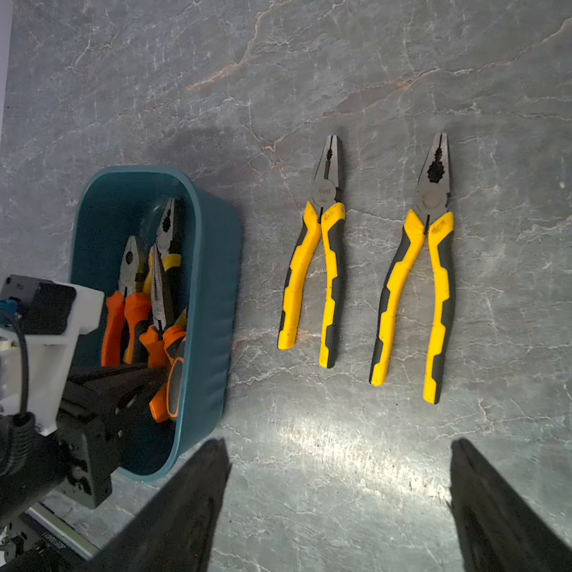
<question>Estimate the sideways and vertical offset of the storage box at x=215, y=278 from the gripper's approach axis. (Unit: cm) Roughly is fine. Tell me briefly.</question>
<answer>Move 10 centimetres left and 3 centimetres down.</answer>
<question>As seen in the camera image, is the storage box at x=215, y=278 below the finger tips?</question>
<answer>No.</answer>
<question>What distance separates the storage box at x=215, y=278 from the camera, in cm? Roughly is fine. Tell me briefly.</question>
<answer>Roughly 27 centimetres.</answer>
